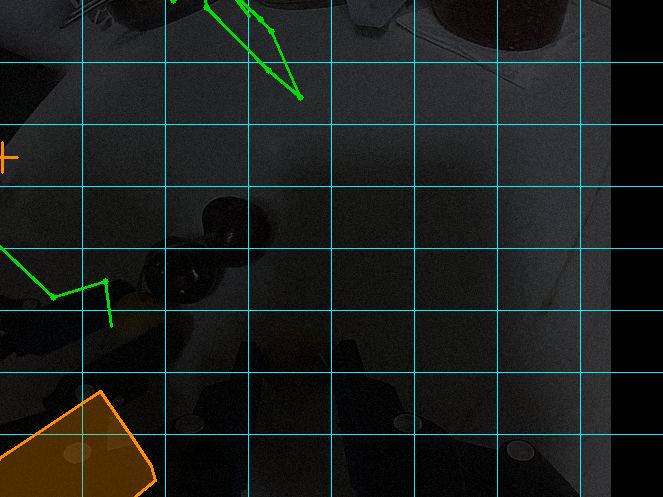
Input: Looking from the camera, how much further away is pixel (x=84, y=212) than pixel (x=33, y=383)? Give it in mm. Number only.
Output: 47
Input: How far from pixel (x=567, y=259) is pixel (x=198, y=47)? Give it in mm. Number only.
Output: 287
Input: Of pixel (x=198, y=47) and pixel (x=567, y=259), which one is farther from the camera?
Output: pixel (x=198, y=47)
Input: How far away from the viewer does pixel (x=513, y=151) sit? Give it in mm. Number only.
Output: 145
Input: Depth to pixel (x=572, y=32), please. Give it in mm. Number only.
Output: 167
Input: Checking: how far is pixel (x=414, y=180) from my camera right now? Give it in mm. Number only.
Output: 152
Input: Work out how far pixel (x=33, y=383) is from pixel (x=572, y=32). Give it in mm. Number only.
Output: 388
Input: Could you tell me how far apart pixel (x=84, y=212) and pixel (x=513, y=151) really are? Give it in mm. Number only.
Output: 239
